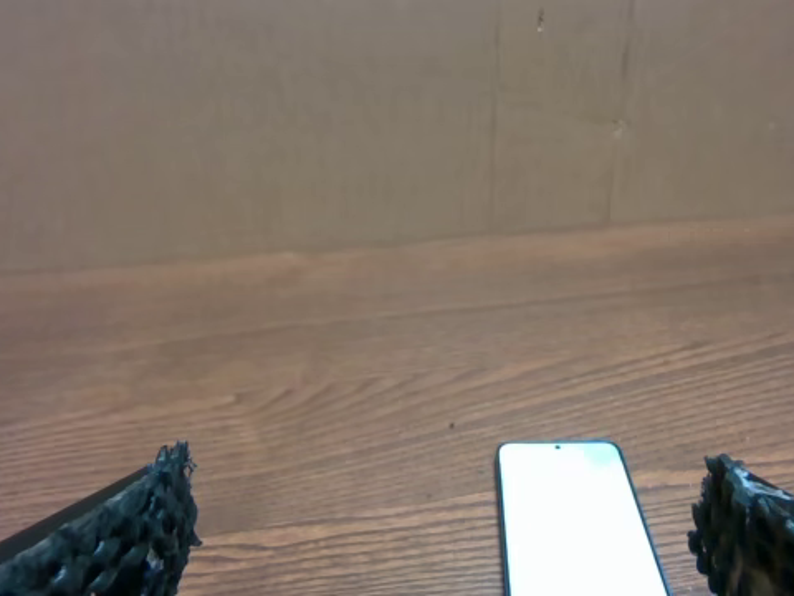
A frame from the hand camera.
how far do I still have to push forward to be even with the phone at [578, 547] 11.8 centimetres
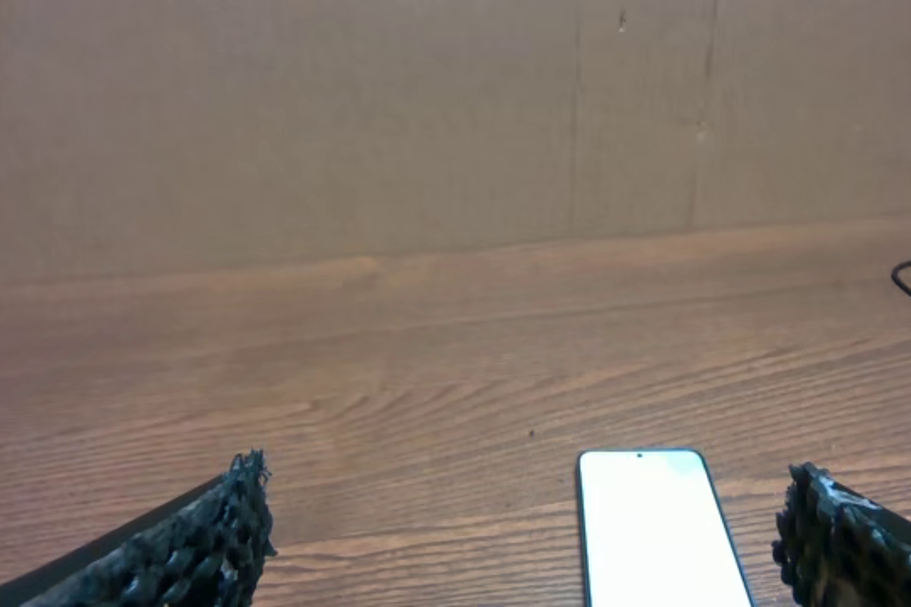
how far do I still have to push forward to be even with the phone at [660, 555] 11.9 centimetres
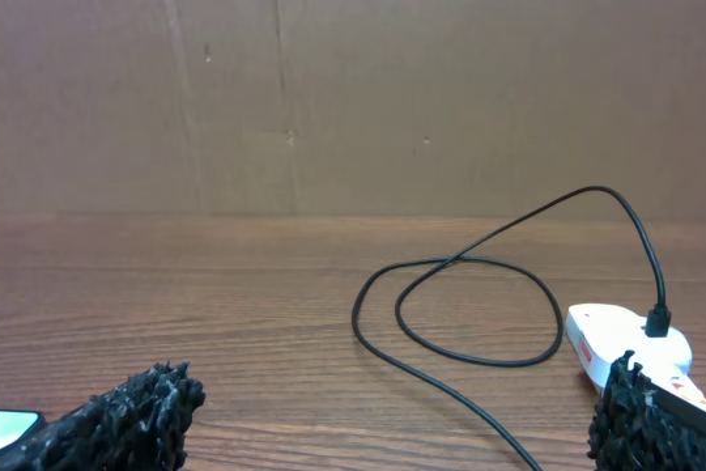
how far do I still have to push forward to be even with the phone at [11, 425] 13.8 centimetres
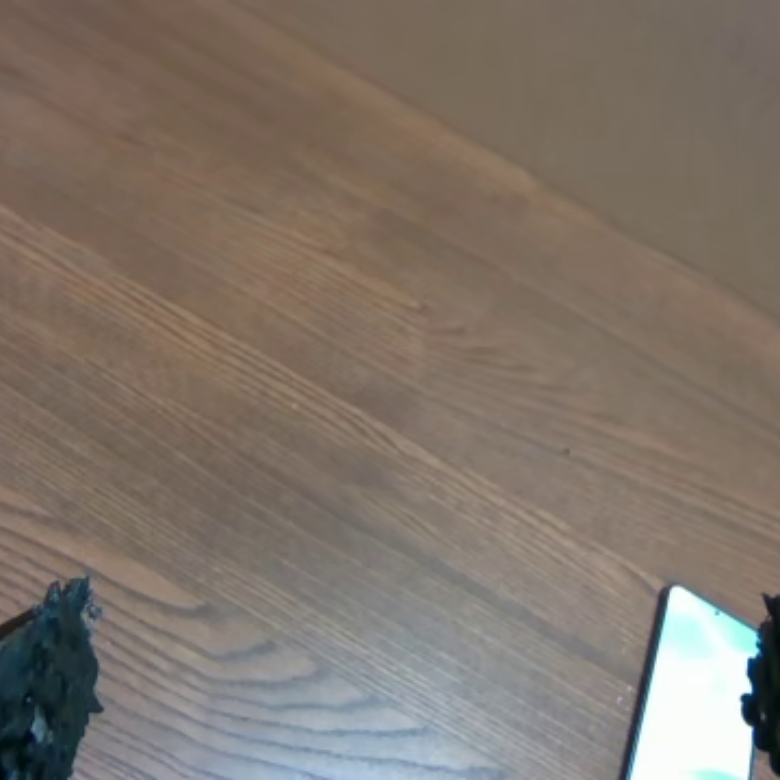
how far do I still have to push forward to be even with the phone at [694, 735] 21.5 centimetres
